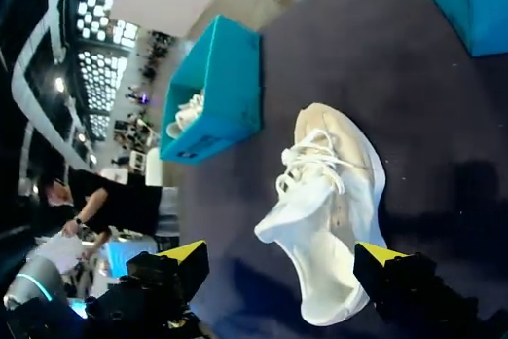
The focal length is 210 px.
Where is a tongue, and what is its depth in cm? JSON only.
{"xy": [306, 198], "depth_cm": 17.4}
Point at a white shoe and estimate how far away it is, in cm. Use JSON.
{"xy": [192, 110], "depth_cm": 47.7}
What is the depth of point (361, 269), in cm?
9.9
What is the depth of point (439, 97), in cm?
19.3
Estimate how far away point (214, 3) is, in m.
3.460
